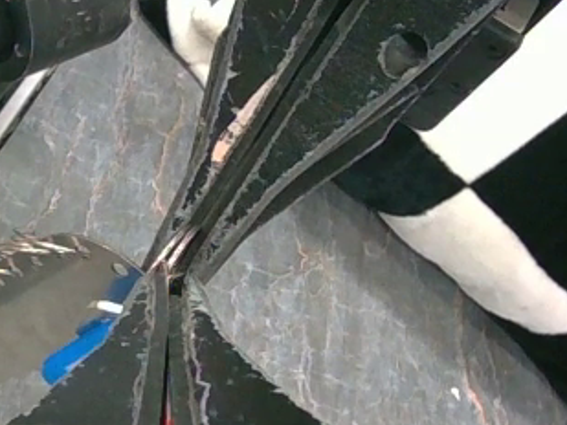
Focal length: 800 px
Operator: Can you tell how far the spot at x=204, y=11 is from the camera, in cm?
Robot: It's 55.8 cm away.
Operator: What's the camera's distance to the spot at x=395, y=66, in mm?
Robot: Looks like 151 mm.
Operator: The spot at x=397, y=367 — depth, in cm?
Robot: It's 59.5 cm away.
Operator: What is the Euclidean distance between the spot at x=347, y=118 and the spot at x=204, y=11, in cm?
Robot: Close to 42.6 cm.
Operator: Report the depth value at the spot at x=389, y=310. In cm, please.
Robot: 61.3 cm.
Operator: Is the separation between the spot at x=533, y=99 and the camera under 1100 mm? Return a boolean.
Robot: true
